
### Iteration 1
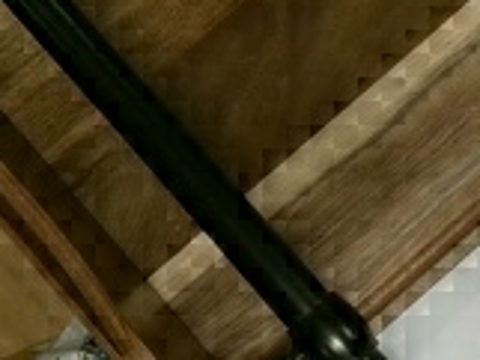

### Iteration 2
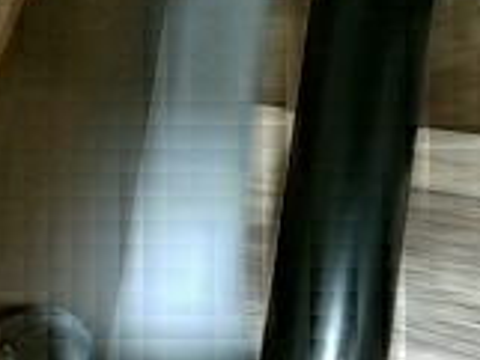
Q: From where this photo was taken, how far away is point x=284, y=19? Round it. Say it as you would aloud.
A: twenty-three centimetres
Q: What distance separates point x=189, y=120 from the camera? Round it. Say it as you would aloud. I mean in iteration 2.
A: twenty-three centimetres
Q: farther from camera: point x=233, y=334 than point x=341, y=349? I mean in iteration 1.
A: yes
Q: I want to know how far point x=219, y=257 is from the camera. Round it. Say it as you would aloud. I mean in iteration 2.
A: twenty-three centimetres
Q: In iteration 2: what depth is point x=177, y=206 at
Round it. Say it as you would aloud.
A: twenty-three centimetres
